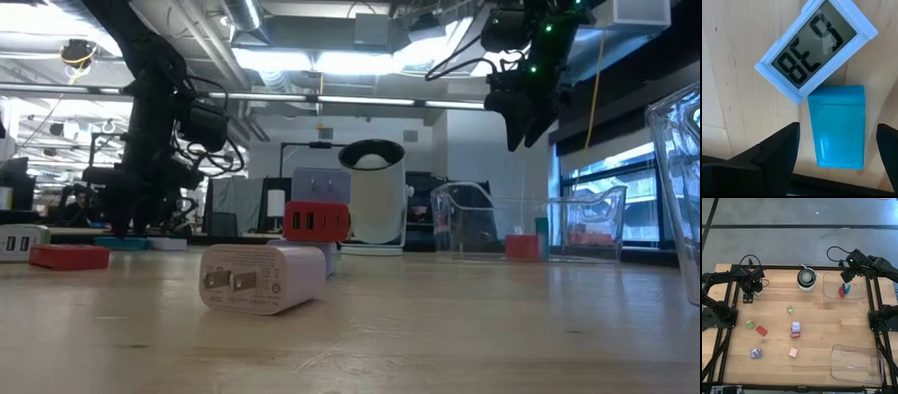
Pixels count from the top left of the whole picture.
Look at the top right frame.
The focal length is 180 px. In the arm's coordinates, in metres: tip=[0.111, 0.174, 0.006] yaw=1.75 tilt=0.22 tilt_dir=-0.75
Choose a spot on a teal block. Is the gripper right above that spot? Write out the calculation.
Teal block: at (839, 126)
Where the gripper would land: (837, 130)
Offset right in the picture ≈ 0.002 m
Offset up in the picture ≈ 0.004 m
Picture right, in the arm's axes = (cos(yaw), sin(yaw)) = (cos(1.75), sin(1.75)) = (-0.178, 0.984)
Picture up, in the arm's axes = (-sin(yaw), cos(yaw)) = (-0.984, -0.178)
Move = offset right × picture right + offset up × picture up = 0.002 × (-0.178, 0.984) + 0.004 × (-0.984, -0.178) = (-0.004, 0.001) m
Goal = tip + move = (0.111, 0.174) + (-0.004, 0.001) = (0.107, 0.175) m
Length of the move = √((-0.004)² + 0.001²) = 0.004 m
Lined up (within 0.02 m)? 0.004 < 0.02, so yes
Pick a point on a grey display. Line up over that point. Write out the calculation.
Grey display: at (815, 47)
Where the gripper would land: (837, 130)
Offset right in the picture ≈ -0.013 m
Offset up in the picture ≈ 0.049 m
Picture right, in the arm's axes = (cos(yaw), sin(yaw)) = (cos(1.75), sin(1.75)) = (-0.178, 0.984)
Picture up, in the arm's axes = (-sin(yaw), cos(yaw)) = (-0.984, -0.178)
Move = offset right × picture right + offset up × picture up = -0.013 × (-0.178, 0.984) + 0.049 × (-0.984, -0.178) = (-0.046, -0.022) m
Goal = tip + move = (0.111, 0.174) + (-0.046, -0.022) = (0.065, 0.152) m
Length of the move = √((-0.046)² + (-0.022)²) = 0.051 m
Already lined up (within 0.02 m)? 0.051 ≥ 0.02, so no
